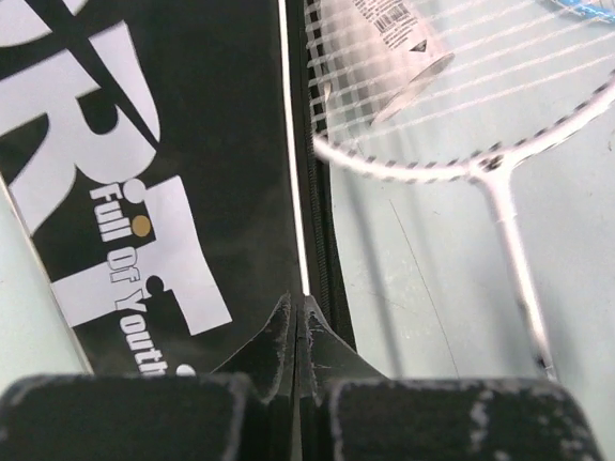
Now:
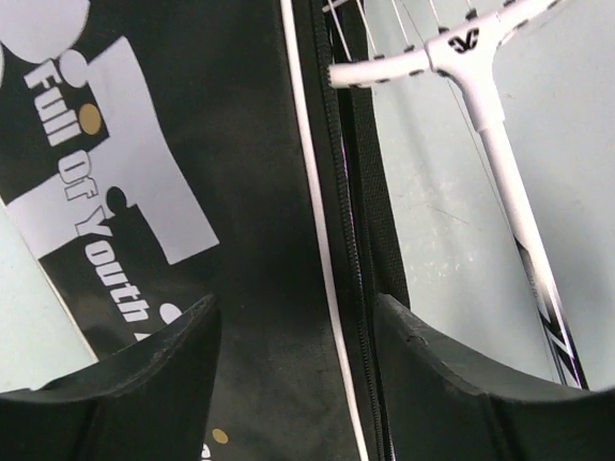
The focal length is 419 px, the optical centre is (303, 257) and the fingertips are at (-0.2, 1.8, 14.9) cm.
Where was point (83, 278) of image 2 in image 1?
[113, 343]
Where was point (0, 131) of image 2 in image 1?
[59, 226]
